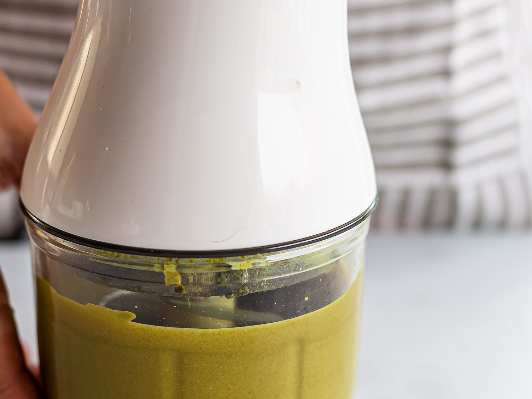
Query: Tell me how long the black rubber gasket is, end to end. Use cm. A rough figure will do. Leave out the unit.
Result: 11
